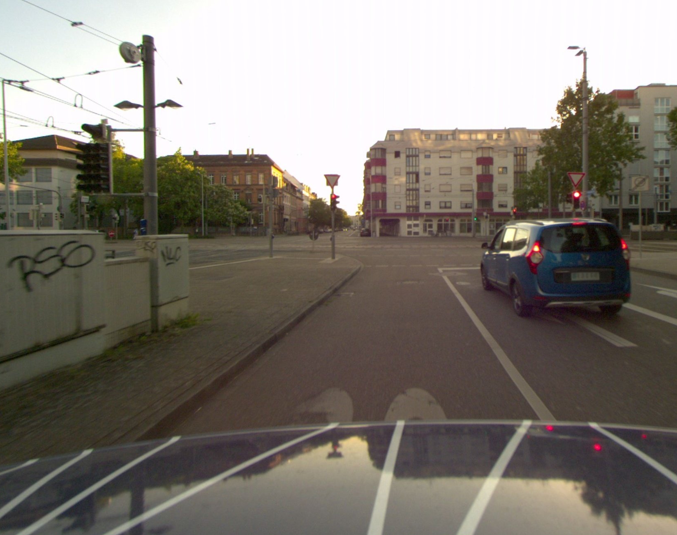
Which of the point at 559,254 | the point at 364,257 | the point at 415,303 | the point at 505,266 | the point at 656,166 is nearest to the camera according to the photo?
the point at 559,254

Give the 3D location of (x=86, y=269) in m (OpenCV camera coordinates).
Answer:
(-2.62, -0.01, 4.57)

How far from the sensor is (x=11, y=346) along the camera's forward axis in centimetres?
387

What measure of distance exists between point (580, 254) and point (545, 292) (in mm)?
784

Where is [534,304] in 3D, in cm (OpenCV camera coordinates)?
(304, 58, 538)

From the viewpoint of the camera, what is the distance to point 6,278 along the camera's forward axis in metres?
3.77

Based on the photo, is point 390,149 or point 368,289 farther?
point 390,149

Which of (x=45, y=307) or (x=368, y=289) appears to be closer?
(x=45, y=307)

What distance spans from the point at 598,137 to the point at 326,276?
34.9 metres

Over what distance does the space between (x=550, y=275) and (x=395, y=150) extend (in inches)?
2260

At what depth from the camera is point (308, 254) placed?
22286mm

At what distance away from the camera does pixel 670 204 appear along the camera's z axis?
51440 millimetres

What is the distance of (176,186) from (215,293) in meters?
55.5

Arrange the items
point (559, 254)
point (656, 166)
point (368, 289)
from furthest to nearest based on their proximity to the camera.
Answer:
point (656, 166) → point (368, 289) → point (559, 254)

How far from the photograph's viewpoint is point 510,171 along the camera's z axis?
55.7 metres

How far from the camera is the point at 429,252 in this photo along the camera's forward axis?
77.1 feet

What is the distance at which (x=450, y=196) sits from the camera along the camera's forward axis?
58101 millimetres

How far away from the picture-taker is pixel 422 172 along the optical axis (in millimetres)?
58567

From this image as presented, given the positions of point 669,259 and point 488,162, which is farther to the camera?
point 488,162

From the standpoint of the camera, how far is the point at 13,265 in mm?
3834

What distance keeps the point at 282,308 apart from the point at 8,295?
15.5ft

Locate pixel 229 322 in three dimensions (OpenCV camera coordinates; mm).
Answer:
(-1771, 919, 6985)

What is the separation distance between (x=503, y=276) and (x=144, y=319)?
19.0 ft
